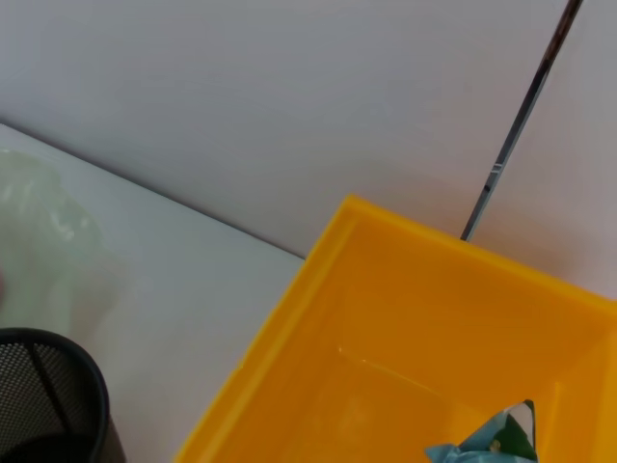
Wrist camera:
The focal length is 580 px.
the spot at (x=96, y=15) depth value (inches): 13.6
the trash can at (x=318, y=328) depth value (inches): 11.0
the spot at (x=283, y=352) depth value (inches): 9.1
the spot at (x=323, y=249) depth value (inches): 10.0
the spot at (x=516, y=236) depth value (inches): 12.2
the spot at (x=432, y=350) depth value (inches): 12.4
